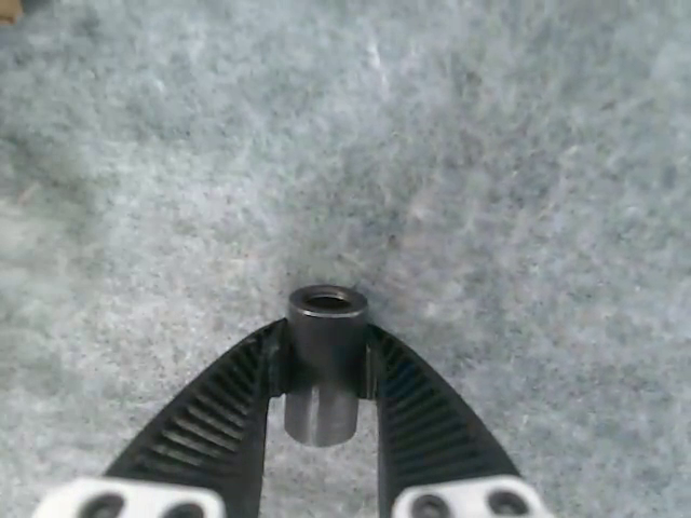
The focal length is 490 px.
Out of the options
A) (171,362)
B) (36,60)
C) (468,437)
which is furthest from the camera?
(171,362)

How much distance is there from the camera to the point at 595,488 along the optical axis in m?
0.14

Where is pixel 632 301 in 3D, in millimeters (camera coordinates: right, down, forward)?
(70, 11, 124)

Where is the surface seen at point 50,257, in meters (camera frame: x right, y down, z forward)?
(-0.076, -0.001, 0.121)

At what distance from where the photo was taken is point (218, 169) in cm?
11.5

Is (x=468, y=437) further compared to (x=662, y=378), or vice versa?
(x=662, y=378)

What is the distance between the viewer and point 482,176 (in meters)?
0.12

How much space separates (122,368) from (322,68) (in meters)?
0.09

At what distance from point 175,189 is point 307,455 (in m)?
0.08

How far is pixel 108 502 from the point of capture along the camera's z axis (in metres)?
0.07

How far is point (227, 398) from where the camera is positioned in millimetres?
95

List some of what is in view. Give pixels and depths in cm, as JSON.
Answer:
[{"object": "black cylindrical metal sleeve", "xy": [326, 308], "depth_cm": 11.1}]

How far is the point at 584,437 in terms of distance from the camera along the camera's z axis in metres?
0.14

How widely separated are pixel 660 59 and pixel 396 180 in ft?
0.21

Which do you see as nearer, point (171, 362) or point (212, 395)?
point (212, 395)

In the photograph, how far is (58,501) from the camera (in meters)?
0.07

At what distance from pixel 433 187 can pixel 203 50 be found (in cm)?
6.0

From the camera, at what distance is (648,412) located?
0.13 metres
